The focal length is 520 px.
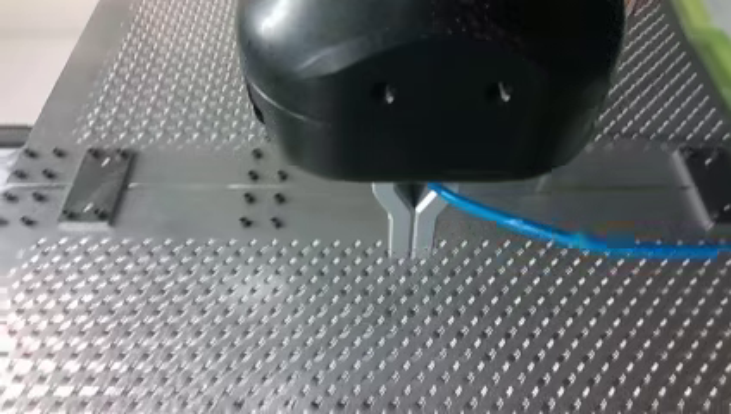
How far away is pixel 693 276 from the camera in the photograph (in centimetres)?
47.2

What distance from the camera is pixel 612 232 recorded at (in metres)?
0.501

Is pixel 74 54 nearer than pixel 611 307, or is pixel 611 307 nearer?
pixel 611 307

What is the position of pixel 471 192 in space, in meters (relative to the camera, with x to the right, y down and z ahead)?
(0.101, -0.031, 0.530)

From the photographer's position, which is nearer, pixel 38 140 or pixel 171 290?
pixel 171 290

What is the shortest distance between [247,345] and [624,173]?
1.343ft

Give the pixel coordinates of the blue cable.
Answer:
[552, 235]

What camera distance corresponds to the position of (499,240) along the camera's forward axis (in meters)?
0.495

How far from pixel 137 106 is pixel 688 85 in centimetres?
64.4

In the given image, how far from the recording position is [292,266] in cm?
48.0

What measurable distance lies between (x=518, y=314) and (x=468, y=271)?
5.7 cm

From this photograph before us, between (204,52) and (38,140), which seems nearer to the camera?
(38,140)

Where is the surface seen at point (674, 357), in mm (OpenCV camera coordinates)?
(248, 110, 429)

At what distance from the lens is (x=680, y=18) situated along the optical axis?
0.694 metres

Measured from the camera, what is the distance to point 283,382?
420 mm

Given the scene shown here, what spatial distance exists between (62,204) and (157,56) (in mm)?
238

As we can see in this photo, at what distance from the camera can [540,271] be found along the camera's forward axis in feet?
1.564

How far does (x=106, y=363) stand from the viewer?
42.9cm
